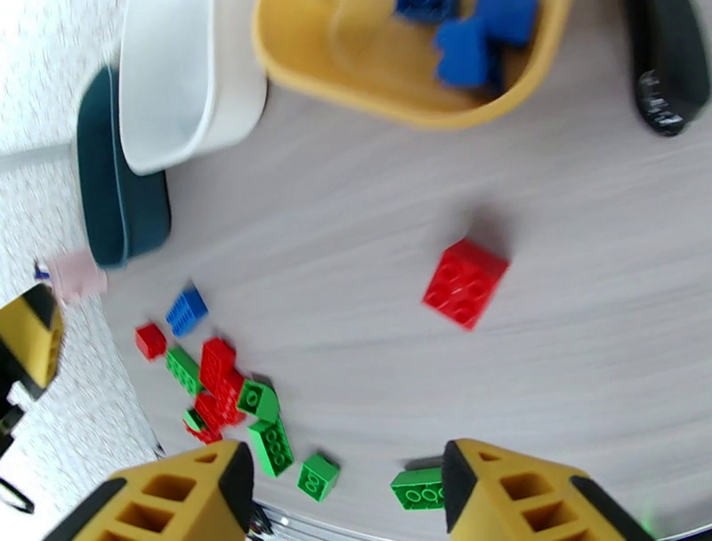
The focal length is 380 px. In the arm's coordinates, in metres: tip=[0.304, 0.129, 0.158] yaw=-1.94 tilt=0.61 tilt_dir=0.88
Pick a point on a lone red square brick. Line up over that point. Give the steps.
Lone red square brick: at (465, 282)
Where the gripper would land: (499, 296)
Gap right in the image ~ -0.011 m
Gap up in the image ~ 0.017 m
Image right, in the arm's axes = (cos(yaw), sin(yaw)) = (cos(-1.94), sin(-1.94)) = (-0.361, -0.933)
Image up, in the arm's axes = (-sin(yaw), cos(yaw)) = (0.933, -0.361)
Move = gap right * image right + gap up * image up = -0.011 * (-0.361, -0.933) + 0.017 * (0.933, -0.361) = (0.020, 0.004) m
Target = tip + move = (0.304, 0.129) + (0.020, 0.004) = (0.324, 0.133) m
Length of the move = sqrt(0.020**2 + 0.004**2) = 0.02040 m
Lined up before moving (within 0.02 m)? 0.02040 >= 0.02, so no
